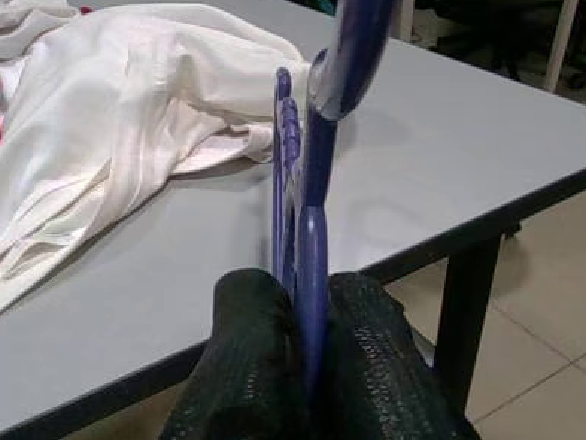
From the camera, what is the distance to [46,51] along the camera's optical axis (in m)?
0.420

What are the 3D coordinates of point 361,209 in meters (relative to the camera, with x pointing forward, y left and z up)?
(0.317, -0.035, 0.005)

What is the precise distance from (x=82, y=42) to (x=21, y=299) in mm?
211

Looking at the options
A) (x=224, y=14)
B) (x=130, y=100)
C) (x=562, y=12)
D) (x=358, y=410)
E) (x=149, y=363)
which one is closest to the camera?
(x=358, y=410)

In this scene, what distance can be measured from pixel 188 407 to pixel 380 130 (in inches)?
13.49

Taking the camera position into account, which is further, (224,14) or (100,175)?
(224,14)

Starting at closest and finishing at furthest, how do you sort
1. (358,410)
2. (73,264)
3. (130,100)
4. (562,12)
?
(358,410)
(73,264)
(130,100)
(562,12)

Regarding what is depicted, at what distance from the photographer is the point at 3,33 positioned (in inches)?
17.78

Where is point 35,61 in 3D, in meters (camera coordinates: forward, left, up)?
(0.413, 0.181, 0.111)

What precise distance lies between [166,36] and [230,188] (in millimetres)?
117

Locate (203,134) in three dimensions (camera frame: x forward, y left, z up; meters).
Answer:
(0.350, 0.052, 0.049)

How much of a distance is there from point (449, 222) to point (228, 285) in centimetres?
23.7

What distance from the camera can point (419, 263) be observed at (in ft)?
0.995

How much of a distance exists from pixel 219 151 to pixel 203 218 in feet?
0.170

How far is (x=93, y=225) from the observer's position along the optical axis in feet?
0.947

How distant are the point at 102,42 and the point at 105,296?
0.201 meters

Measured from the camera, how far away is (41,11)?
45.8 centimetres

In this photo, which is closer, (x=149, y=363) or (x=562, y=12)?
(x=149, y=363)

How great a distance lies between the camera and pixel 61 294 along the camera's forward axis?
26.3 centimetres

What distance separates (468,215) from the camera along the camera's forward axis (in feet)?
1.025

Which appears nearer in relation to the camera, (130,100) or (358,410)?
(358,410)

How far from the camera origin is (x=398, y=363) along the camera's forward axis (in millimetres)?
69

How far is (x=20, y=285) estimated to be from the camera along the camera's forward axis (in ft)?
0.849
